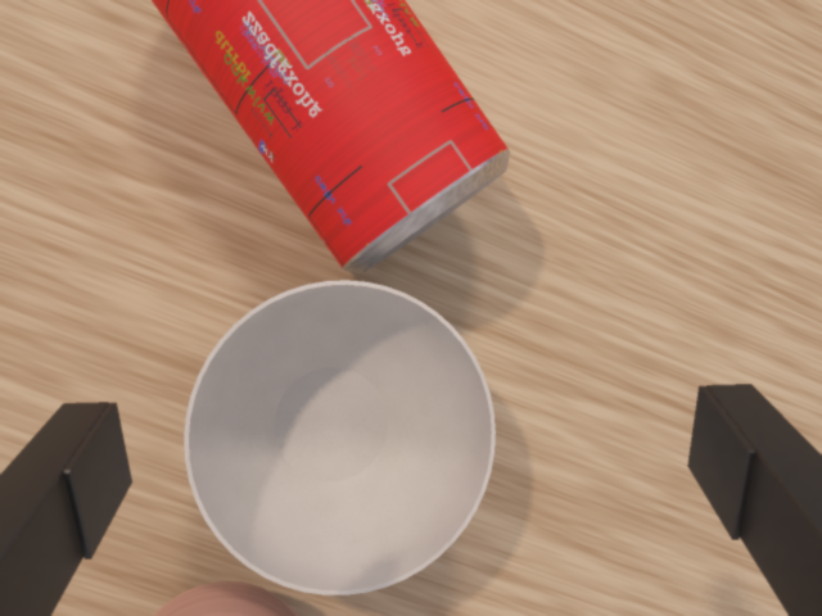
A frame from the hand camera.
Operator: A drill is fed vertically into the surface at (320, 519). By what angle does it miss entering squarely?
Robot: 46 deg
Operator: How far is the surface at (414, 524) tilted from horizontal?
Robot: 66 deg
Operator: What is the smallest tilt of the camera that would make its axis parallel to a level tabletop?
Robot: 78 deg
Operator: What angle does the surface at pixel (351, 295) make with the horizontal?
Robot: 79 deg
